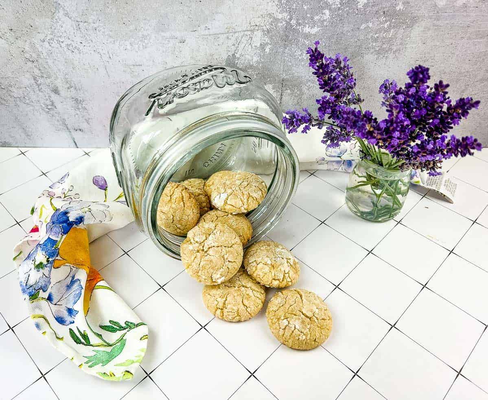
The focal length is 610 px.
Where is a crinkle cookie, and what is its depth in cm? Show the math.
Pixel: (299, 319)
Endpoints: (269, 301), (328, 336)
Size in pixels = √((328 - 269)² + (336 - 301)²) = 69 px
Physical size ≈ 5.0 cm
Distance from the camera = focal length · physical size / size in pixels = 610 · 5.0 / 69 = 44.2 cm
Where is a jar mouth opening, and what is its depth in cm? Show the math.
Pixel: (211, 138)
Endpoints: (140, 203), (294, 151)
Size in pixels = √((294 - 140)² + (203 - 151)²) = 163 px
Physical size ≈ 11.5 cm
Distance from the camera = focal length · physical size / size in pixels = 610 · 11.5 / 163 = 43.0 cm
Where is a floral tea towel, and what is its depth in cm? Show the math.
Pixel: (74, 276)
Endpoints: (66, 174), (93, 374)
Size in pixels = √((93 - 66)² + (374 - 174)²) = 202 px
Physical size ≈ 15.3 cm
Distance from the camera = focal length · physical size / size in pixels = 610 · 15.3 / 202 = 46.2 cm
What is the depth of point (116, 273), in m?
0.49
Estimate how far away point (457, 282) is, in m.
0.48
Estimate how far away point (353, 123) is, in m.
0.42
